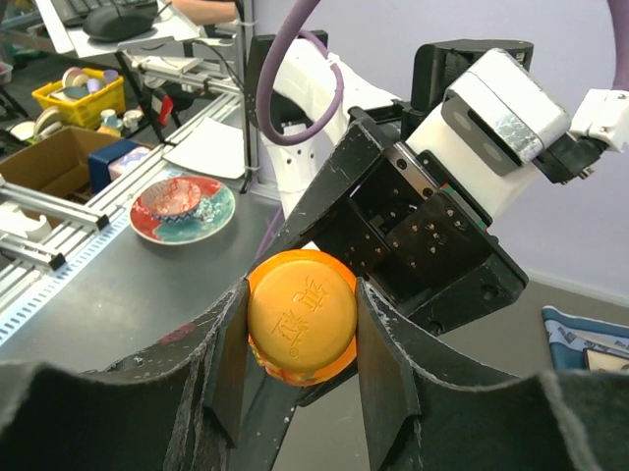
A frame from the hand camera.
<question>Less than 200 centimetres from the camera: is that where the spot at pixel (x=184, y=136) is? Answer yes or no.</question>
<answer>yes</answer>
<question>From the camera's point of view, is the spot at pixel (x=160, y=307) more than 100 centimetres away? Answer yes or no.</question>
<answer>no</answer>
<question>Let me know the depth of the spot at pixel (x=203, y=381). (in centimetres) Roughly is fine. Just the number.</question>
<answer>8</answer>
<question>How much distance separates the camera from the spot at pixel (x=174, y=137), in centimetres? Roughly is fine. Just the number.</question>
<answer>106</answer>
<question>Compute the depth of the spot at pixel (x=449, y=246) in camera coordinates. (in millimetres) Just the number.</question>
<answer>185</answer>
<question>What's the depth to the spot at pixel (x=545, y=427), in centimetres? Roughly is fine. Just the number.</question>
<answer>4</answer>
